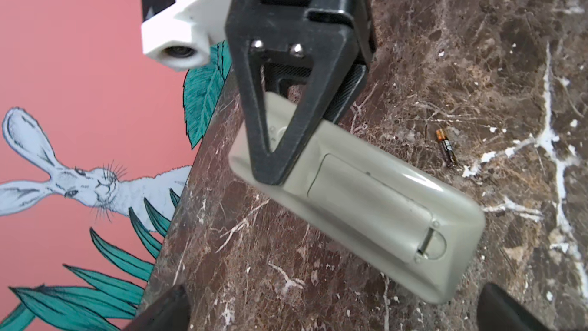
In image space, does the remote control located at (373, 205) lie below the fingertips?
No.
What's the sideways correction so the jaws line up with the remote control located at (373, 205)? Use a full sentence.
The left/right gap between the gripper fingers and the remote control located at (373, 205) measures 2.1 centimeters right.
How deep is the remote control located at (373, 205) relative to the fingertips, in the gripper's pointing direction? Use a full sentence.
For the fingertips to be even with the remote control located at (373, 205), the arm must advance 4.5 centimeters.
